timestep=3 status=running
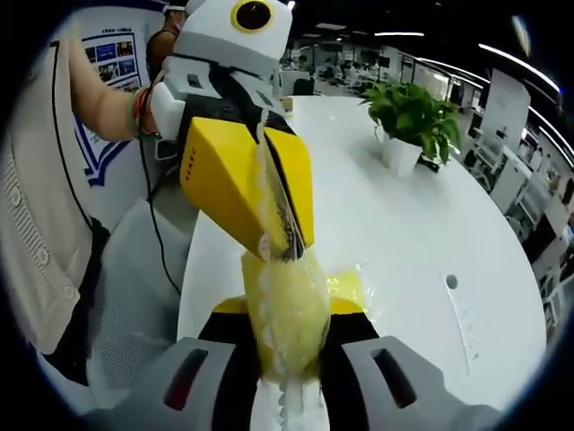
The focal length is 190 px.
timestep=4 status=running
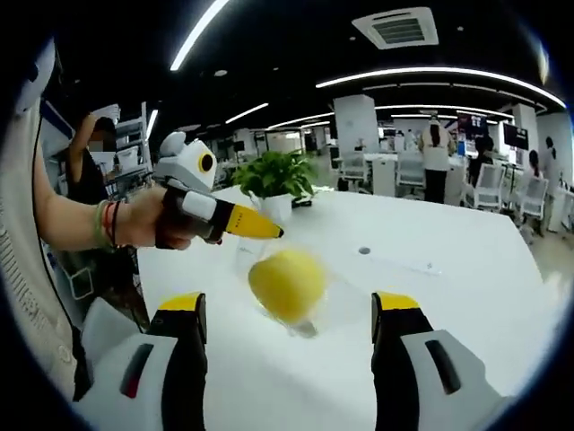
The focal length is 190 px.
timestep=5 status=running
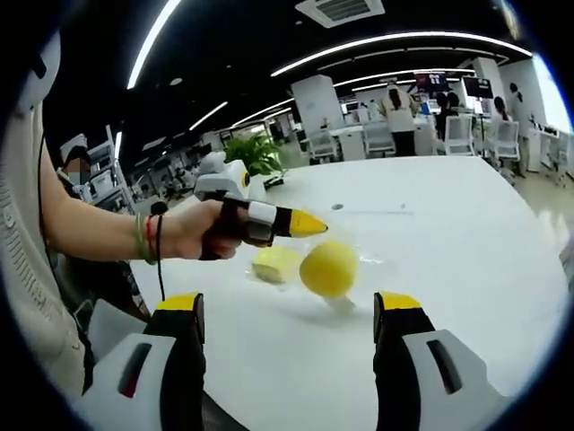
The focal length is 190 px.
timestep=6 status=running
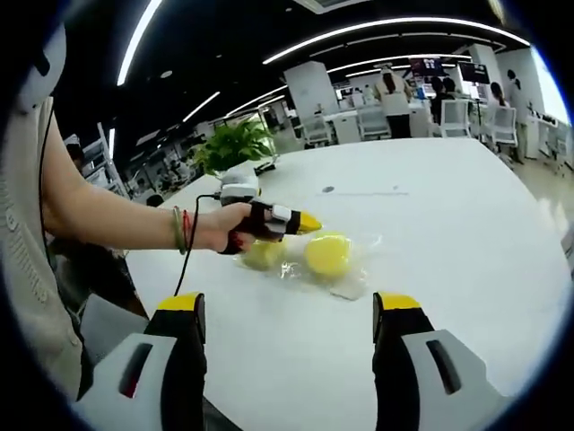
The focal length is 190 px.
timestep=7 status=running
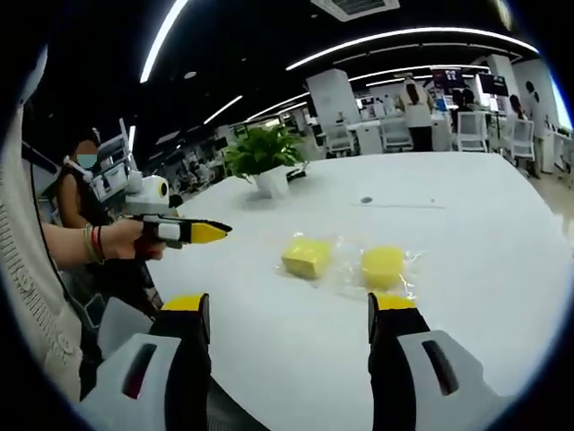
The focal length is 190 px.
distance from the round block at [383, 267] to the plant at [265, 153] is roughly 24.7 inches
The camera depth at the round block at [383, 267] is 10.7 inches.
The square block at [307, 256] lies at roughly 14.3 inches from the camera.
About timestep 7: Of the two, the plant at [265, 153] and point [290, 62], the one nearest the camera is the plant at [265, 153].
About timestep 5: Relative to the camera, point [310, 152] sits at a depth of 141.9 inches.
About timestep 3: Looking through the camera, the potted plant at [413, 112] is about 15.9 inches away.
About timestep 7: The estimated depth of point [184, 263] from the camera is 22.8 inches.
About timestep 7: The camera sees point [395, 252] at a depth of 11.1 inches.
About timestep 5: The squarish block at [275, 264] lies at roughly 15.0 inches from the camera.
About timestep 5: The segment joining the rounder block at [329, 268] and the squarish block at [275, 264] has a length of 6.9 inches.
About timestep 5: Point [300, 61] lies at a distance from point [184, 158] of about 167.3 inches.
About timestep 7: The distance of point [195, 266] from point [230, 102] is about 211.7 inches.
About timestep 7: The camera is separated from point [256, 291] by 14.7 inches.
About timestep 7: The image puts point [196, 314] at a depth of 3.1 inches.
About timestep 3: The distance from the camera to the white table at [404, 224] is 16.8 inches.
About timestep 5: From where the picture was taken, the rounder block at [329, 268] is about 9.0 inches away.
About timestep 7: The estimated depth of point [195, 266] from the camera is 21.3 inches.
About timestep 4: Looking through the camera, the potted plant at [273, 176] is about 29.9 inches away.
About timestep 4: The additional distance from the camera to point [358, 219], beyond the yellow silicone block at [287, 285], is 23.6 inches.
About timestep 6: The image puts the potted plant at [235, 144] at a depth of 29.5 inches.
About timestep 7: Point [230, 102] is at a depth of 180.1 inches.
